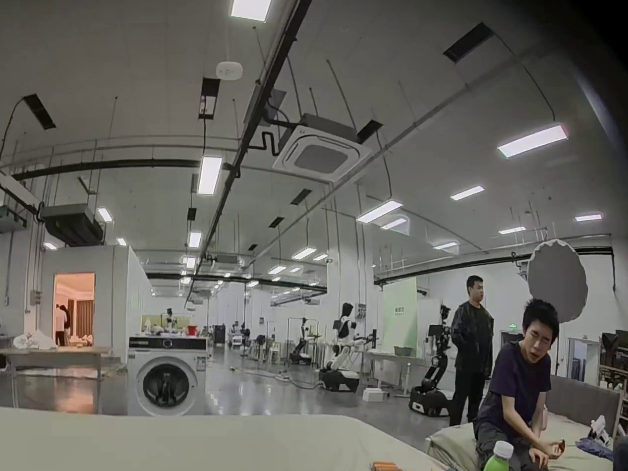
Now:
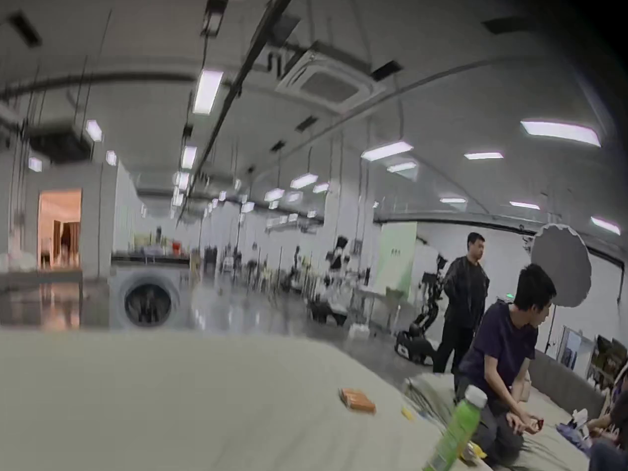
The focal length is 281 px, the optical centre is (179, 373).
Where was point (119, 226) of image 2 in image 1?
[131, 306]
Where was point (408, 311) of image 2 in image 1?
[418, 366]
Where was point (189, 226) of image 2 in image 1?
[198, 306]
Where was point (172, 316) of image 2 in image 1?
[190, 396]
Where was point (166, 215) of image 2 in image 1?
[175, 295]
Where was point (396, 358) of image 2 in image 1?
[412, 415]
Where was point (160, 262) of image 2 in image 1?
[177, 344]
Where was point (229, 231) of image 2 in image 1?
[236, 308]
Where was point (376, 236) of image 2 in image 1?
[378, 297]
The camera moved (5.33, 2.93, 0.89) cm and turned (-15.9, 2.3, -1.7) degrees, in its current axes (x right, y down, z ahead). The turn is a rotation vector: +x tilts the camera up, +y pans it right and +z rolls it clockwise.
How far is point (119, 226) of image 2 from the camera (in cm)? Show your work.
Match in image 1: (131, 306)
Lens distortion: too large to triangulate
Estimated depth ≈ 640.7 cm
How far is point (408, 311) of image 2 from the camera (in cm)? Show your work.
Match in image 1: (418, 366)
Lens distortion: too large to triangulate
Estimated depth ≈ 372.7 cm
